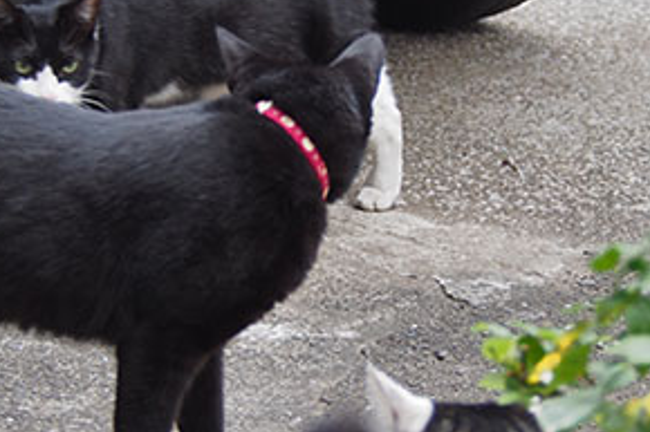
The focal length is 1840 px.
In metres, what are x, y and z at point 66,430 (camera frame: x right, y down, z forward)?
(-0.46, 0.38, 3.26)

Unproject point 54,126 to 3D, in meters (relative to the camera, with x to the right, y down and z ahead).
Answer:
(-0.43, -0.14, 2.90)

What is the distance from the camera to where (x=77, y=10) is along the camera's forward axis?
13.6 feet

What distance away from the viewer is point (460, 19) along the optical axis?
552 cm

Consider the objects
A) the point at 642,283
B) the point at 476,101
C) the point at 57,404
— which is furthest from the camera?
the point at 476,101

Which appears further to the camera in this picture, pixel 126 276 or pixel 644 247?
pixel 126 276

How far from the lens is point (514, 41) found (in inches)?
223

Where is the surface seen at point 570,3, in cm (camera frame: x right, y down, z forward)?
(82, -71, 613)

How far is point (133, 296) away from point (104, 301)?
0.20 ft

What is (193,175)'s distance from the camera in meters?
2.80

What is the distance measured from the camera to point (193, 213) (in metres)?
2.78

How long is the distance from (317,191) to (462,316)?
97cm

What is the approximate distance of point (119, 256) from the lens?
9.25ft

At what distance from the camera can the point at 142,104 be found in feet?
14.6

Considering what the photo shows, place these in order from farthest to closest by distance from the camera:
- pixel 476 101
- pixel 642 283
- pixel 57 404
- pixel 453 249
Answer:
1. pixel 476 101
2. pixel 453 249
3. pixel 57 404
4. pixel 642 283

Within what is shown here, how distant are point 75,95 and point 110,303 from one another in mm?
1445

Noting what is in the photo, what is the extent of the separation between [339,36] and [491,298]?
906 mm

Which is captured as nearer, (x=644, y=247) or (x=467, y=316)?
(x=644, y=247)

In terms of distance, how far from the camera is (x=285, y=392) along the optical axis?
11.3ft

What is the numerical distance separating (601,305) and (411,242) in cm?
242

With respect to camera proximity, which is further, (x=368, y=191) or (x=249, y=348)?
(x=368, y=191)

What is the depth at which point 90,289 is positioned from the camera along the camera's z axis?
2.85m

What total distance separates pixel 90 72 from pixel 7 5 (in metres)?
0.24
